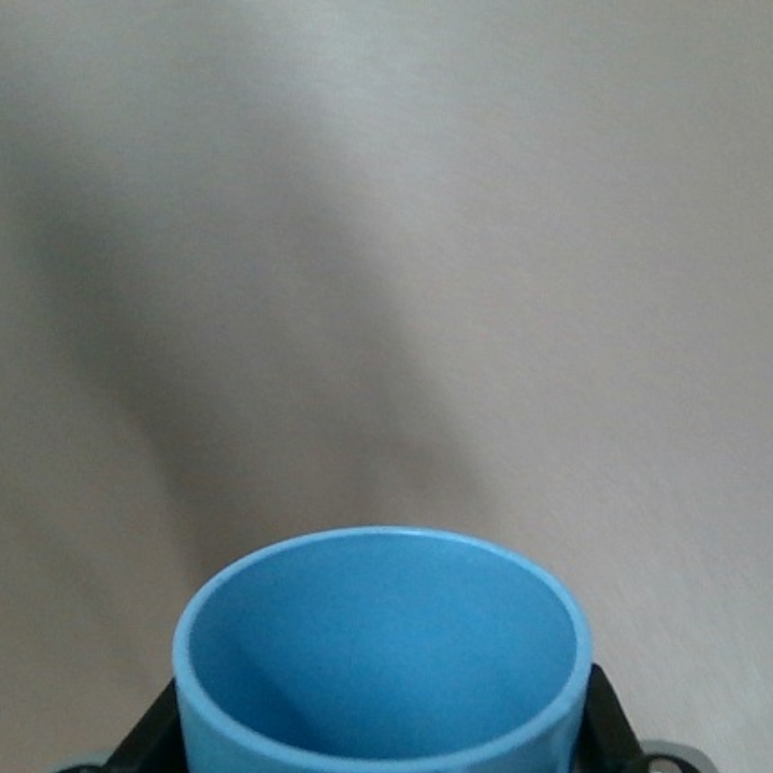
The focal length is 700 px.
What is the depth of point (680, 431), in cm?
24.9
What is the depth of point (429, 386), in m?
0.25
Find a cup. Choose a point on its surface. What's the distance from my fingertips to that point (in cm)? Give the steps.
Where the fingertips would meet: pixel (391, 689), depth ≈ 16.4 cm
Cup: pixel (382, 680), depth ≈ 16.5 cm
Forward = object depth - fingertip depth = 16.5 - 16.4 = 0.1 cm
Right of the fingertips ≈ -0.2 cm
Down from the fingertips ≈ -0.2 cm
Distance = sqrt(forward^2 + right^2 + down^2) = sqrt(0.1^2 + (-0.2)^2 + (-0.2)^2) = 0.3 cm
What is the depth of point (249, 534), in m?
0.26
